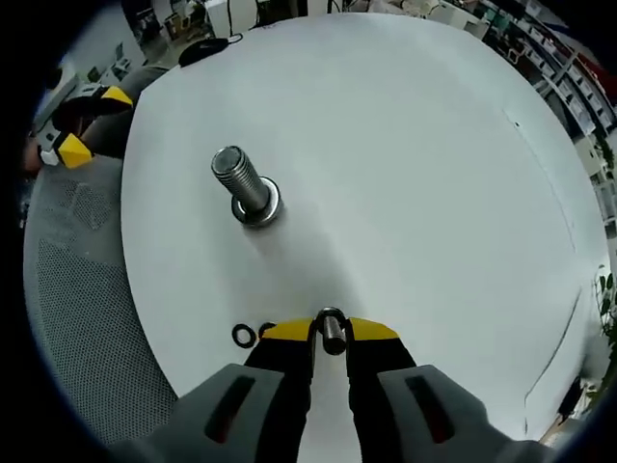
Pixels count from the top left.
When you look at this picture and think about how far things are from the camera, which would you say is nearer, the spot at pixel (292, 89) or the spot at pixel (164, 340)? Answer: The spot at pixel (164, 340)
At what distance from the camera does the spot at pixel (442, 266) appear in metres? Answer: 0.144 meters
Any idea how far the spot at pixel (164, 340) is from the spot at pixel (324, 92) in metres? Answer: 0.308 meters
